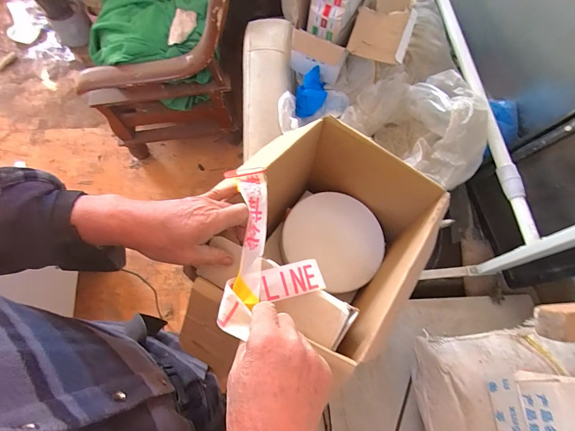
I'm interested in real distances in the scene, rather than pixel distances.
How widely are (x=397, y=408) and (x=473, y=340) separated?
21.4 centimetres

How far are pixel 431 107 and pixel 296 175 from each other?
42.9 centimetres

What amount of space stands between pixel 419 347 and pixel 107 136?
1.784m

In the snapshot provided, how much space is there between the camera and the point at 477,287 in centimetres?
81.0

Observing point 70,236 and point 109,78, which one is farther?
point 109,78

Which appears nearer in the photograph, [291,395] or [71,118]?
[291,395]

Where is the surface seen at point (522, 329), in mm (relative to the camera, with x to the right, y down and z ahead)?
(501, 243, 674)

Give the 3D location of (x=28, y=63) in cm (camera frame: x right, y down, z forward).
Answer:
(-148.8, -87.4, 182.2)

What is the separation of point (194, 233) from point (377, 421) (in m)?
0.591

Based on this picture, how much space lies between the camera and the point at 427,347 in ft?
1.986

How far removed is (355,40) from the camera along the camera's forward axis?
2.796 feet

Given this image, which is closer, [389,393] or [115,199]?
[115,199]

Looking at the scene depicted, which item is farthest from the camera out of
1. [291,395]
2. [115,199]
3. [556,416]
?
[556,416]

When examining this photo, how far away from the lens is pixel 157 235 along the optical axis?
0.344 meters

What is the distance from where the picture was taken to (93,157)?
5.482 feet

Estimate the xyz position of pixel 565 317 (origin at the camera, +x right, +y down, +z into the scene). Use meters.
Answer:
(0.292, 0.107, 0.333)

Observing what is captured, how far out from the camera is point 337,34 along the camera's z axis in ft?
2.882

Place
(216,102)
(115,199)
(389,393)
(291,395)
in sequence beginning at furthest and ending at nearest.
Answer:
(216,102)
(389,393)
(115,199)
(291,395)

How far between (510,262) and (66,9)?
235.7 cm

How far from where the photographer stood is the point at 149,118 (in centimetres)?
144.8

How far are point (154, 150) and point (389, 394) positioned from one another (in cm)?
148.5

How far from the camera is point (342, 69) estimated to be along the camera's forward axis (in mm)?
976
